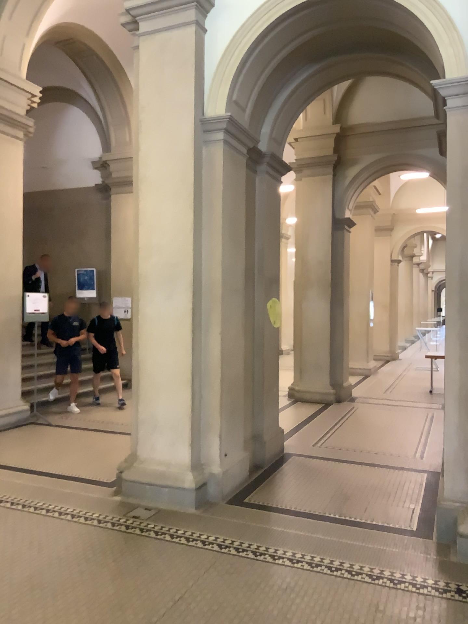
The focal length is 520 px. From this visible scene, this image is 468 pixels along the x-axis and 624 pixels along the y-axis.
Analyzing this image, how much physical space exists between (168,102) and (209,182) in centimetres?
74

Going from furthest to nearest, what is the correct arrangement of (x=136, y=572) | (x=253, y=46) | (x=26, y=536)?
(x=253, y=46) > (x=26, y=536) > (x=136, y=572)

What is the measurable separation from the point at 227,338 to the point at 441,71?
8.83ft

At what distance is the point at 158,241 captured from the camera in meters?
4.40

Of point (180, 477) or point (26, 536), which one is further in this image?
point (180, 477)

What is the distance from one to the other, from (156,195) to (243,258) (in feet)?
3.23

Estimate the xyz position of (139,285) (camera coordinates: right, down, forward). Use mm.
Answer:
(-825, -175, 4582)

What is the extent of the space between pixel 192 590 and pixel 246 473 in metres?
1.83

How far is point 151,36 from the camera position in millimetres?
4477

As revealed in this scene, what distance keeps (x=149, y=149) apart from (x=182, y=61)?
77 cm

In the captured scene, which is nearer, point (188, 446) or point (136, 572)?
point (136, 572)

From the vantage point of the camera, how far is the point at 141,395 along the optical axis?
4.49m

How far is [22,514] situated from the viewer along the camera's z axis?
3998 millimetres

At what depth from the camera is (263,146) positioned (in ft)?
15.9

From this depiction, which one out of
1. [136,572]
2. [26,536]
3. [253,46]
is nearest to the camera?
[136,572]

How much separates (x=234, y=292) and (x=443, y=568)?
2648 millimetres

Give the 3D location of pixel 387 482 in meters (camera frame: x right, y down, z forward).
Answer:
(1.38, 1.59, 4.68)

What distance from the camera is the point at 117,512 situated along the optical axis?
4043mm

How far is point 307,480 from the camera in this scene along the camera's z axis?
4.77m

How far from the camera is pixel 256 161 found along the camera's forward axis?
16.0 ft

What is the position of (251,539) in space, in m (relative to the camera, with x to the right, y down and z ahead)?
(0.12, 1.61, 3.61)

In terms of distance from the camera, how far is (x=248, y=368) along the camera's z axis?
4.86m
